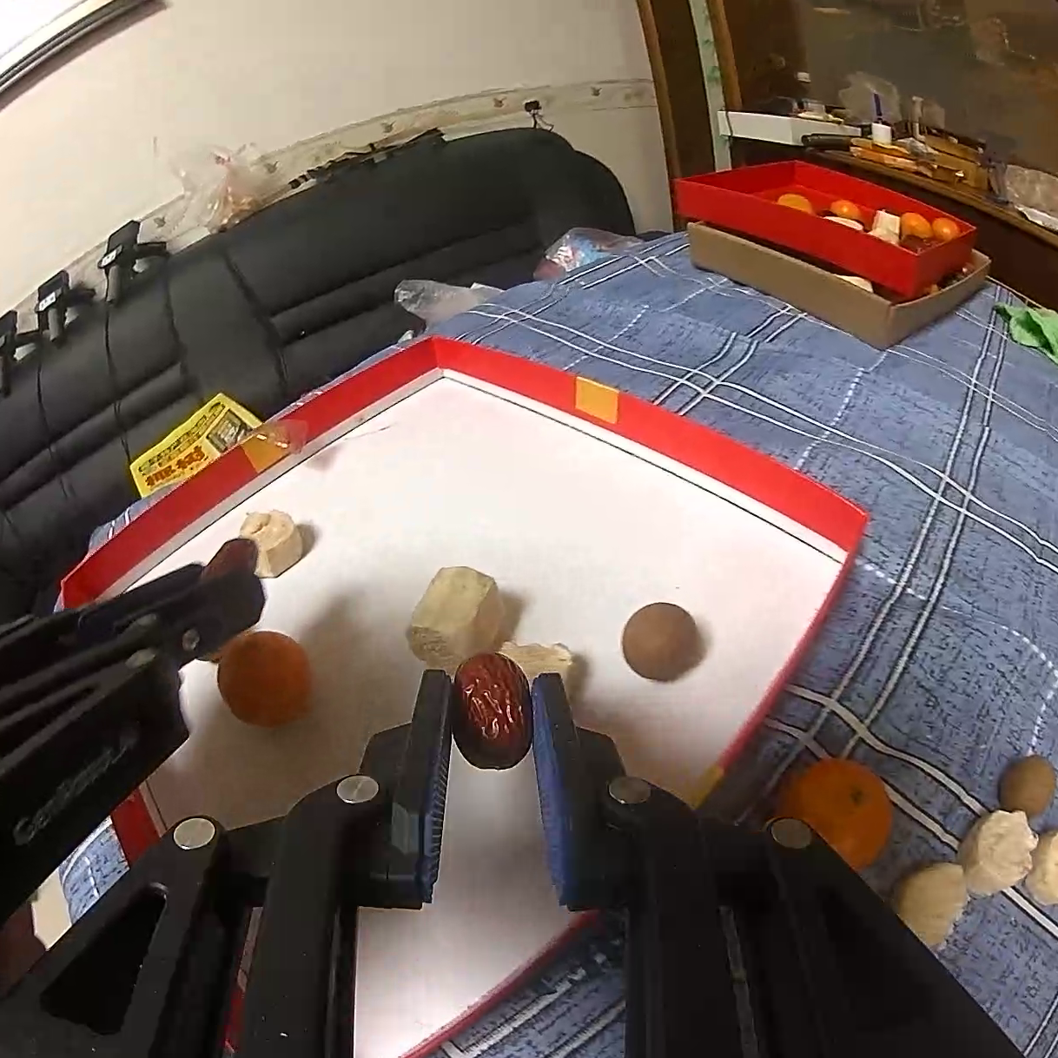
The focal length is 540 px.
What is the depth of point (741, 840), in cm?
6.7
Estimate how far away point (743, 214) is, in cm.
33.6
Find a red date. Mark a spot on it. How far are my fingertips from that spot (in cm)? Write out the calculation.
Where the fingertips would meet: at (492, 710), depth ~ 12.9 cm
Red date: at (492, 727), depth ~ 11.1 cm
Ahead = object depth - fingertip depth = 11.1 - 12.9 = -1.8 cm
Right of the fingertips ~ 0.0 cm
Down from the fingertips ~ -0.1 cm
Straight-line distance = sqrt(ahead**2 + right**2 + down**2) = sqrt((-1.8)**2 + 0.0**2 + (-0.1)**2) = 1.8 cm
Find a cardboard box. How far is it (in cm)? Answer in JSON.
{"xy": [821, 292], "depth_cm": 29.6}
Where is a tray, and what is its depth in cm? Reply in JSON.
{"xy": [734, 198], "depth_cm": 33.2}
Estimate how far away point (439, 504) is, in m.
0.239
